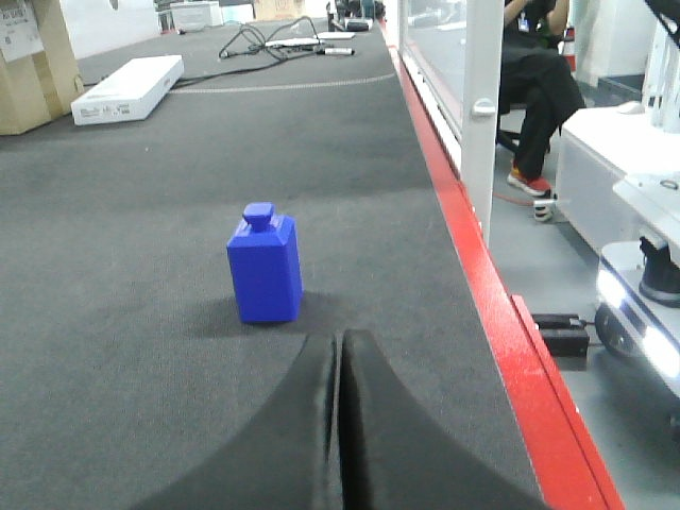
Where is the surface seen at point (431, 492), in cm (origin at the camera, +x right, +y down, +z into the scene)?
(1.2, 3.2, 6.7)

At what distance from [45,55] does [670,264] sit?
1367mm

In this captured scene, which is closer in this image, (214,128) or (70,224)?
(70,224)

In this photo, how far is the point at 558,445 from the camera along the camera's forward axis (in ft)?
0.959

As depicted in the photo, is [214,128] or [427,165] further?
[214,128]

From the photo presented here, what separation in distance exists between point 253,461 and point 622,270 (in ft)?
4.556

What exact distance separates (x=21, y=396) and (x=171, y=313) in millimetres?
117

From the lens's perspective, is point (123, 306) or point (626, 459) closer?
point (123, 306)

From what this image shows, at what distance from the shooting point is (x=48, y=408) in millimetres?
347

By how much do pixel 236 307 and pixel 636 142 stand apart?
172.1cm

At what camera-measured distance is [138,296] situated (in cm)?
46.4

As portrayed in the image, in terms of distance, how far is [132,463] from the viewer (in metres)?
0.301

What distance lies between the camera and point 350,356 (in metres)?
0.106

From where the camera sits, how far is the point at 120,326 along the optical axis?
42.5cm

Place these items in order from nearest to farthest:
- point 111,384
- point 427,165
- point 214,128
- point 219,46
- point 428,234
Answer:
point 111,384
point 428,234
point 427,165
point 214,128
point 219,46

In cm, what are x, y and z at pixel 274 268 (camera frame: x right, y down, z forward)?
(-4.7, 2.2, 39.0)

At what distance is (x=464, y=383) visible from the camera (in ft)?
1.100

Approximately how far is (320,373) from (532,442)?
243mm

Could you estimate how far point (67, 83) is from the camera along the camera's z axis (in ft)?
3.889

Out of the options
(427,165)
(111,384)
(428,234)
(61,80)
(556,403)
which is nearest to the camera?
(556,403)

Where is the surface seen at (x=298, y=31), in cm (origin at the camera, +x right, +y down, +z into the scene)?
(-18.3, -95.2, 243.0)

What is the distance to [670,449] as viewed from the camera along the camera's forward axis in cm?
119.2

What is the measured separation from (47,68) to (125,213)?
667 millimetres
